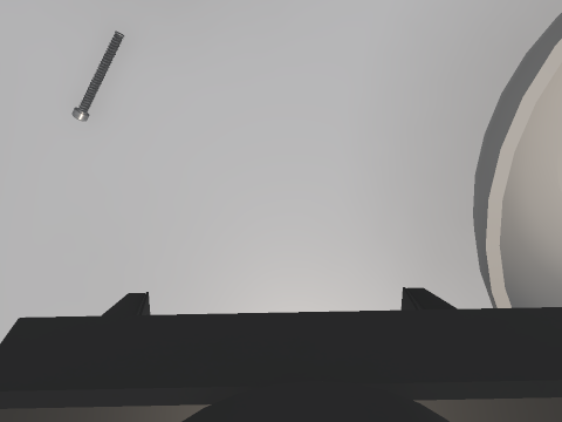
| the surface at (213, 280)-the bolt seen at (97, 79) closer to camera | The bolt seen at (97, 79). |
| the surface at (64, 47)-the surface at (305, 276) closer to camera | The surface at (64, 47). |
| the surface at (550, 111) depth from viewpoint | 17 centimetres. |
